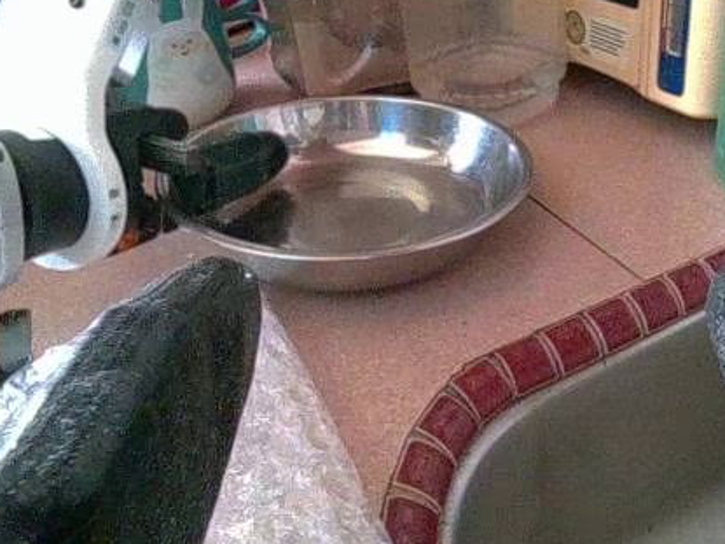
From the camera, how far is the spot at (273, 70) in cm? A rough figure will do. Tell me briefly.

53cm, roughly.

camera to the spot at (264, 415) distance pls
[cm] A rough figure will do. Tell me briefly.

About 22cm.

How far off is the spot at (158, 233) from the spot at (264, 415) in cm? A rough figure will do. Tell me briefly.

It comes to 12cm.

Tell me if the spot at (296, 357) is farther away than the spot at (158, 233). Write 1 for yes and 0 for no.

0

